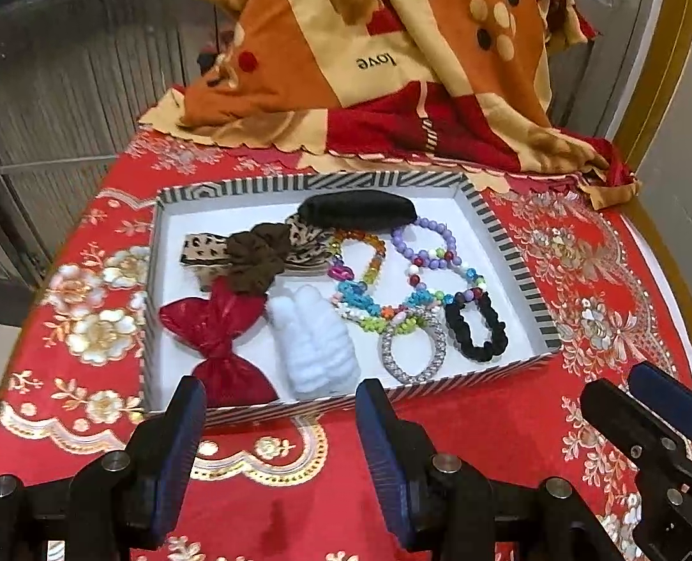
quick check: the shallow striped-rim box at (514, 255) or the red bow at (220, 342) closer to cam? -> red bow
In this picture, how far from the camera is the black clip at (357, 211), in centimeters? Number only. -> 36
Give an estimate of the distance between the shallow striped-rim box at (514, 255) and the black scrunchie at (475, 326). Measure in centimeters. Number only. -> 8
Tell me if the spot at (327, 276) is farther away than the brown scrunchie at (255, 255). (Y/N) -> Y
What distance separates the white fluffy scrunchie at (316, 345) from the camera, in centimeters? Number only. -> 27
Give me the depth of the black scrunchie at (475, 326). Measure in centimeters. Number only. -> 34
